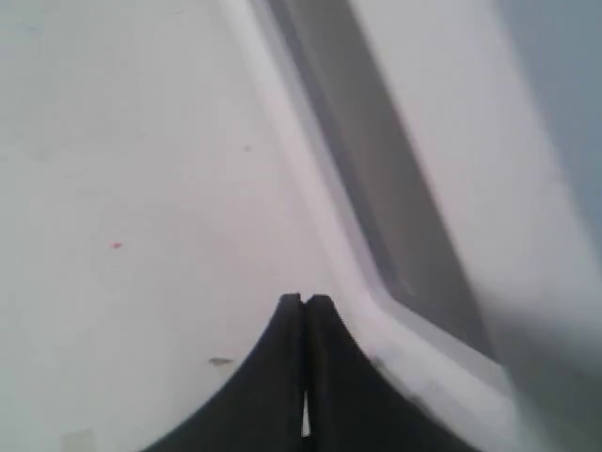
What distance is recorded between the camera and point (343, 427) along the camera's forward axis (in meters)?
0.064

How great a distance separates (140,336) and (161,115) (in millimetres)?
151

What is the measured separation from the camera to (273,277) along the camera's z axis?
33.5 cm

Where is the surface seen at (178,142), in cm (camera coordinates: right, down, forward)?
(-8.4, -4.3, 32.3)

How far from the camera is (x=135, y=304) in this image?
315 mm

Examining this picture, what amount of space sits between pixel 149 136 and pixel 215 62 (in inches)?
2.76

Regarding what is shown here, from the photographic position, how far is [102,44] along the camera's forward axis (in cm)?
31.3

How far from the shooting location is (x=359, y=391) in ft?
0.244

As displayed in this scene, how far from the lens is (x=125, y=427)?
1.022 ft

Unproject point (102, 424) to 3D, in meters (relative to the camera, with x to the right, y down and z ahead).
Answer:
(-0.129, 0.144, 0.309)

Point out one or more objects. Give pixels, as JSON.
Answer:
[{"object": "door", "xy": [405, 235]}]

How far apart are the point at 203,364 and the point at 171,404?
3.3cm

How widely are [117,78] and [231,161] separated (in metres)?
0.093

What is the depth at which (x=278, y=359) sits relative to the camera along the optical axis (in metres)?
0.085

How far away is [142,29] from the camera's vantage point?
1.045 feet
